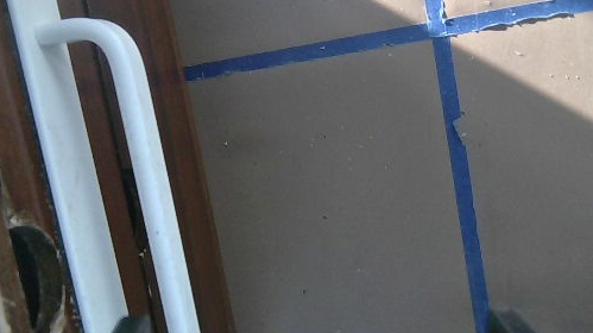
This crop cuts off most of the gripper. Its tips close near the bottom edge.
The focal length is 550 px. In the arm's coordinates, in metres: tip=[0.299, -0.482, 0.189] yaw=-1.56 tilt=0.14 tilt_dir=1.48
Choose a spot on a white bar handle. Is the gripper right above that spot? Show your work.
White bar handle: pixel (42, 33)
Where the gripper would land: (336, 188)
Gap right in the image ≈ -0.091 m
Gap up in the image ≈ 0.088 m
Image right, in the arm's axes = (cos(yaw), sin(yaw)) = (cos(-1.56), sin(-1.56)) = (0.011, -1.000)
Image up, in the arm's axes = (-sin(yaw), cos(yaw)) = (1.000, 0.011)
Move = gap right × image right + gap up × image up = -0.091 × (0.011, -1.000) + 0.088 × (1.000, 0.011) = (0.087, 0.092) m
New position = tip + move = (0.299, -0.482) + (0.087, 0.092) = (0.386, -0.390) m
Length of the move = √(0.087² + 0.092²) = 0.127 m
Lined up (within 0.02 m)? 0.127 ≥ 0.02, so no
